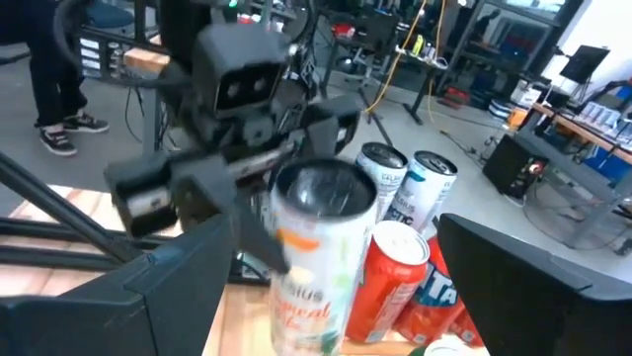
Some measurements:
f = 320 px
<question>Can you confirm the jaws are lined up with the silver can @ column 380, row 159 to within 30 millimeters? True or false?</question>
<answer>False.</answer>
<question>In gripper-forward terms, how far away is the silver can @ column 380, row 159 from the tips?</question>
<answer>232 millimeters.</answer>
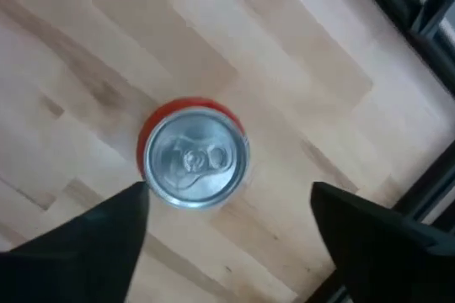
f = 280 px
<question>In gripper-forward terms, how far away is the can from the tips?</question>
<answer>37 millimeters.</answer>
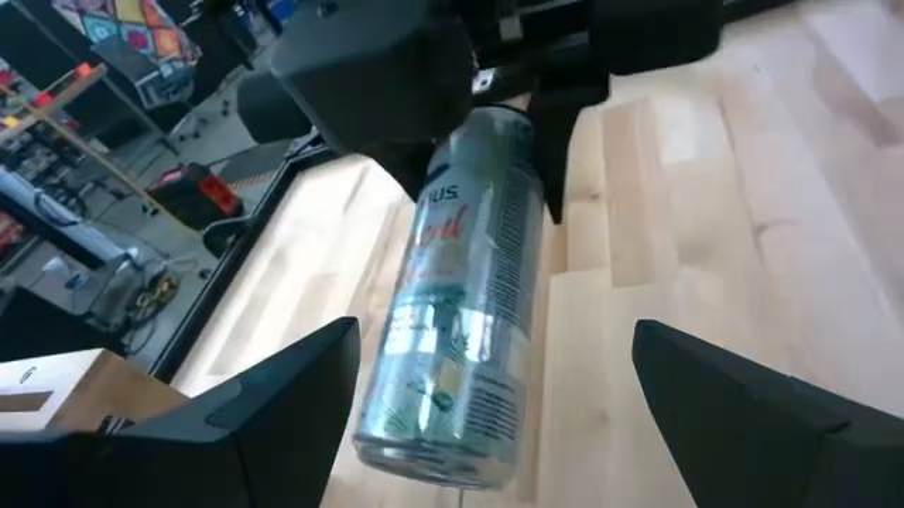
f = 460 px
<question>In gripper-forward terms, how far away is the tall can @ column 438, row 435 from the tips?</question>
<answer>13 millimeters.</answer>
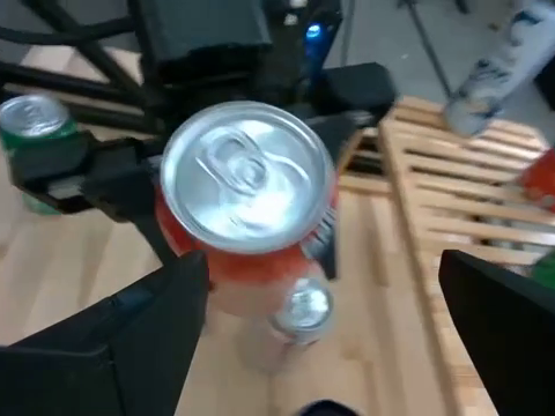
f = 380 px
<question>In gripper-forward terms, how far away is the silver can @ column 276, row 336 from the tips?</question>
<answer>153 millimeters.</answer>
